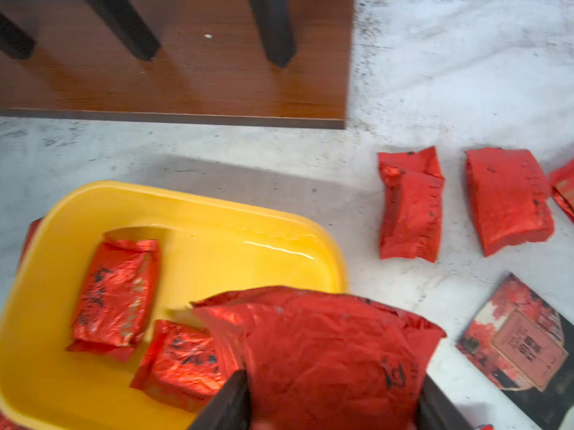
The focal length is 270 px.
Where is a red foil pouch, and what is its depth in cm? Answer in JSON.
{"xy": [508, 184], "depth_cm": 22.8}
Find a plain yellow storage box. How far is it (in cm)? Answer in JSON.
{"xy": [231, 245], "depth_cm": 25.6}
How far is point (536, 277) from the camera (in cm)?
23.6
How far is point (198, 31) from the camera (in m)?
0.305
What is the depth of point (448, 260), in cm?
24.5
